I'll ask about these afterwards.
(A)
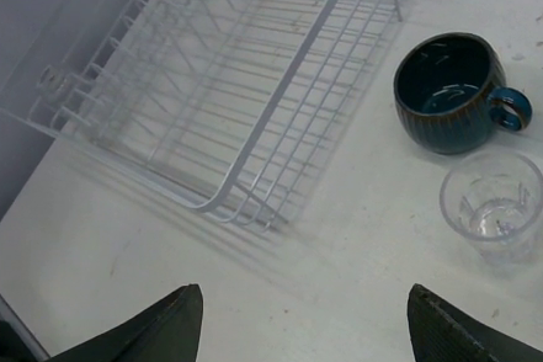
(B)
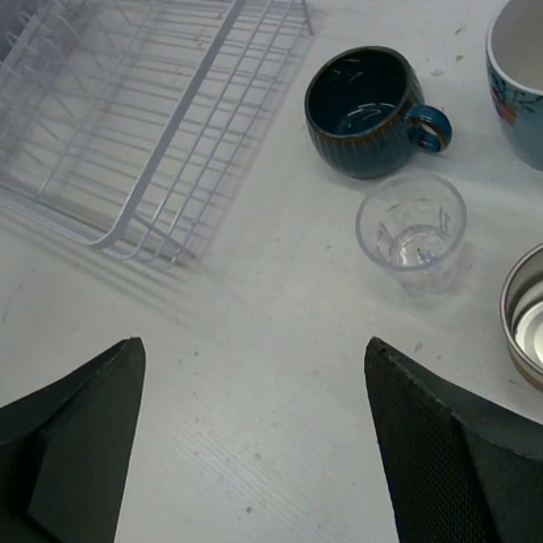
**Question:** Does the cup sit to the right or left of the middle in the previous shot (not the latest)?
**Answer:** Right

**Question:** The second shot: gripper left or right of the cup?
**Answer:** Left

